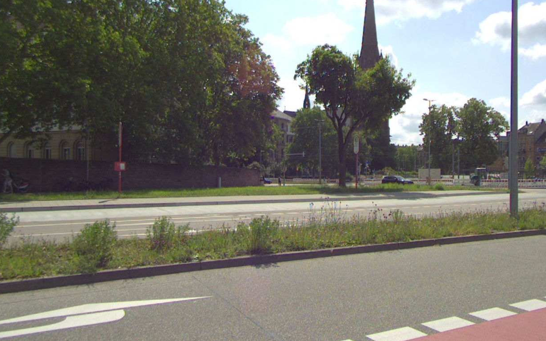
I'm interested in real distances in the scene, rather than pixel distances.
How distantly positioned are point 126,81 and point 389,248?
103ft

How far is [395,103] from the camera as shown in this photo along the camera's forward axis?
32.7 meters

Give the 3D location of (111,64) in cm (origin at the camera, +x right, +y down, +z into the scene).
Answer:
(-1203, -754, 3253)

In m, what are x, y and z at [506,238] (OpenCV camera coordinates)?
(4.96, 1.38, 9.37)

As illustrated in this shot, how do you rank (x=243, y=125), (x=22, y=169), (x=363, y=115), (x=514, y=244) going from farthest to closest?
(x=243, y=125) → (x=363, y=115) → (x=22, y=169) → (x=514, y=244)

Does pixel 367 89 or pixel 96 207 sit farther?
pixel 367 89

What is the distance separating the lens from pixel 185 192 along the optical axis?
23.2m

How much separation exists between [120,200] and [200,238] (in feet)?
41.7

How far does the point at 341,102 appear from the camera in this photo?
36286mm

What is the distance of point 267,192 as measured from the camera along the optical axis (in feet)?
81.0

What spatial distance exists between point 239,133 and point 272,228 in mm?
36219

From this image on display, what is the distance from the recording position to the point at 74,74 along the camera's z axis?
25927mm

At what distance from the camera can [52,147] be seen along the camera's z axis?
50.8m

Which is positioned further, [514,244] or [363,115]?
[363,115]

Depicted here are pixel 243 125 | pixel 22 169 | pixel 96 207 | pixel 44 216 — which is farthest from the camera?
pixel 243 125

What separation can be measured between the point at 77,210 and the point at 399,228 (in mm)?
12354

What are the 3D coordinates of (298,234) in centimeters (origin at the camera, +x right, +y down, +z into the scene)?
(47, 113, 808)

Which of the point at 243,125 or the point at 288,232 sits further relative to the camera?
the point at 243,125

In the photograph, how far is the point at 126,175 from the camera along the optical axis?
1449 inches

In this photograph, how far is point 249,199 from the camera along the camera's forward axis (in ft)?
71.3

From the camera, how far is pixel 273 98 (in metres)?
48.3

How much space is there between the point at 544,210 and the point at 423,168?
67452mm

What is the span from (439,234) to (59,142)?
166ft
